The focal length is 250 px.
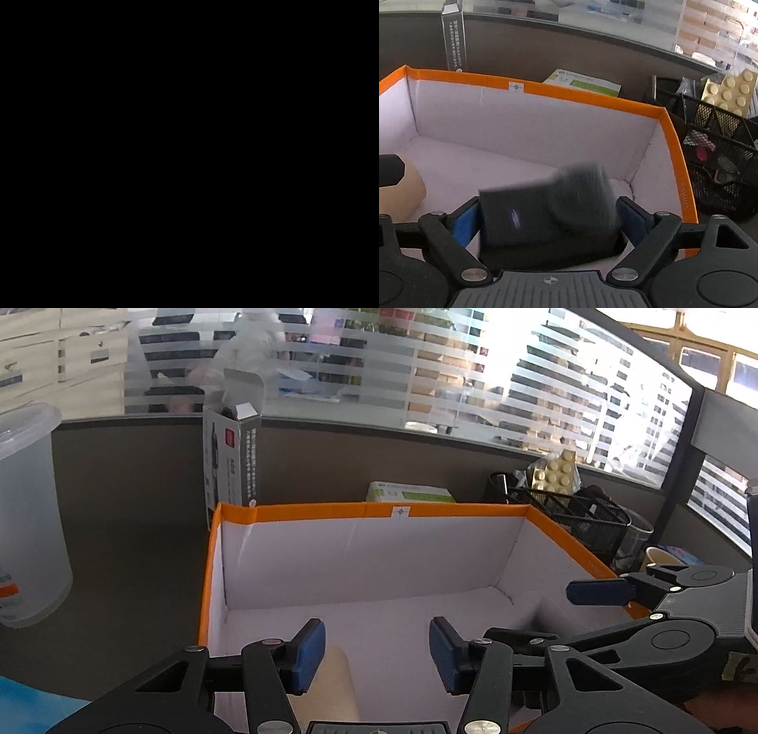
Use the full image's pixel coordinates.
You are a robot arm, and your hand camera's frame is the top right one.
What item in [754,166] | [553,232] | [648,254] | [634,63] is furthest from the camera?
[634,63]

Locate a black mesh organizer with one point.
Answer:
[740,158]

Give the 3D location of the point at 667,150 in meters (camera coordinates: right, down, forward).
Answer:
(0.081, -0.002, 0.200)

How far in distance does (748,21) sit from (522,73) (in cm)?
31.8

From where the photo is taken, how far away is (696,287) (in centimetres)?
5.0

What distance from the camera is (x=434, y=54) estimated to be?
1.238 ft

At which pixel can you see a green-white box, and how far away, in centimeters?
(586, 83), 31.2 centimeters

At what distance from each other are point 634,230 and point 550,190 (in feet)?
0.131

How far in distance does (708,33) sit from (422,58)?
0.460m

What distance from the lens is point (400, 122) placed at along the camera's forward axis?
25.1 centimetres

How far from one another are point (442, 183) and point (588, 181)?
0.653ft

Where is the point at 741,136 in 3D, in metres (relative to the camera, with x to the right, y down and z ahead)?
(0.204, -0.017, 0.250)

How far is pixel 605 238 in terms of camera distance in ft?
0.345

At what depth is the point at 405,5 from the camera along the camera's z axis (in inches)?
13.59

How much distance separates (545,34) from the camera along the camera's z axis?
0.312 m

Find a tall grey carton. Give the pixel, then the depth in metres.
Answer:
(454, 38), 0.284 metres

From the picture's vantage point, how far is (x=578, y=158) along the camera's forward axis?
27.1 centimetres

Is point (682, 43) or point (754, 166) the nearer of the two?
point (754, 166)

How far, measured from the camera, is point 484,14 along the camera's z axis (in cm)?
31.7

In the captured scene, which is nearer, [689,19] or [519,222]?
[519,222]
